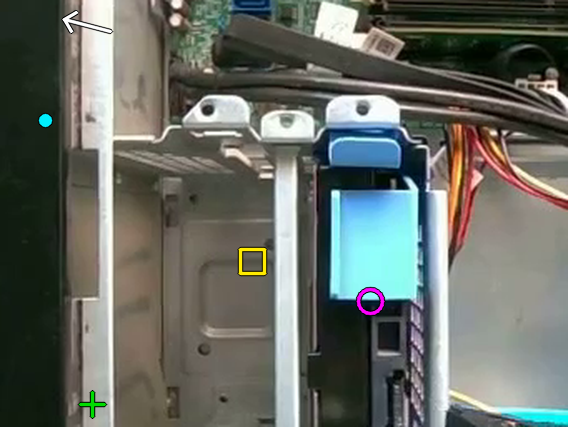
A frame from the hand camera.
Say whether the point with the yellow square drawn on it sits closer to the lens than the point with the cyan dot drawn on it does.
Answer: No
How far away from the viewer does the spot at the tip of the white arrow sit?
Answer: Roughly 14 centimeters
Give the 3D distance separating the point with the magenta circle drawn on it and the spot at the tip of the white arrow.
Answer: Roughly 9 centimeters
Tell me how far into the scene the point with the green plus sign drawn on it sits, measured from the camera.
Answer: Roughly 15 centimeters
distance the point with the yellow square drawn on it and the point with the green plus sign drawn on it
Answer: Roughly 17 centimeters
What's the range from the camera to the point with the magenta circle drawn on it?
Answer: Roughly 16 centimeters
